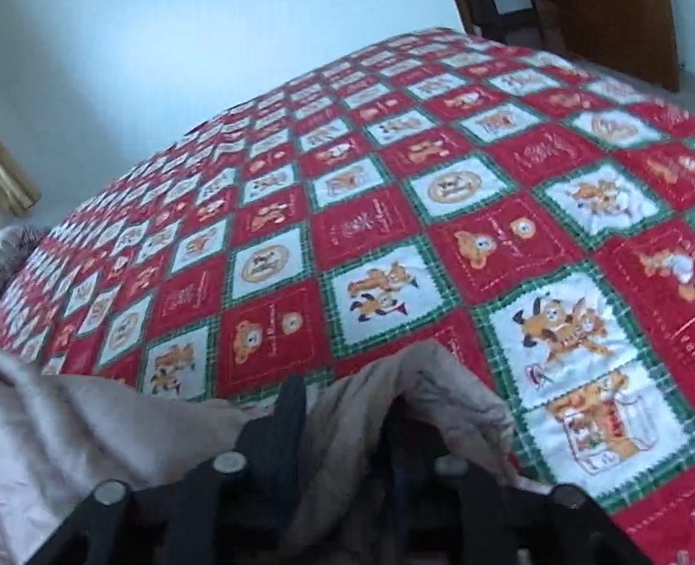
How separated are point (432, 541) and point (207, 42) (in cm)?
216.3

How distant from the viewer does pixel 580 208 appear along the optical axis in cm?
26.0

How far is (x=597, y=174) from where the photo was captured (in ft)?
0.911

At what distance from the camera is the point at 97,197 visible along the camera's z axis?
3.776 ft

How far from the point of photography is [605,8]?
1422 millimetres

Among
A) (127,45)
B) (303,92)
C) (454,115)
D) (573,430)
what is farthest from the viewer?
(127,45)

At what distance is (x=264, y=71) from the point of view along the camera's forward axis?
1.811m

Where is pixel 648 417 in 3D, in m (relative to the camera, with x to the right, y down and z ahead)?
(0.148, 0.065, 0.145)

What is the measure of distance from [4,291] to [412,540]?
1.498m

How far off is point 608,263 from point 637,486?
144 mm

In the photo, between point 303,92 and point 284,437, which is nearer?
point 284,437

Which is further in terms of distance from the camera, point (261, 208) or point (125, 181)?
point (125, 181)

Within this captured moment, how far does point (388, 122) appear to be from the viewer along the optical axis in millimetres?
522

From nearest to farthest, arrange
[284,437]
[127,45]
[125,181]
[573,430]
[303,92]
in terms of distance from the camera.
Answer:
[284,437] → [573,430] → [303,92] → [125,181] → [127,45]

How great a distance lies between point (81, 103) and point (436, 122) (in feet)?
7.023

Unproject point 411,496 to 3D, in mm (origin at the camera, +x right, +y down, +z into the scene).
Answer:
(13, 44, 73)

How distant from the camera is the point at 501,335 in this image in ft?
0.726

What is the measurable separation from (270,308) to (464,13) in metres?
2.164

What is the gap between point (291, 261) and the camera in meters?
0.364

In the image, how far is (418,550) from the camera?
0.065 meters

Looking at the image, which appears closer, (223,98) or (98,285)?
(98,285)

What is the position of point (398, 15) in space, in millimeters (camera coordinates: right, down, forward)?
(272, -1385, 1710)

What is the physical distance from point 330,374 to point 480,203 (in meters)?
0.187
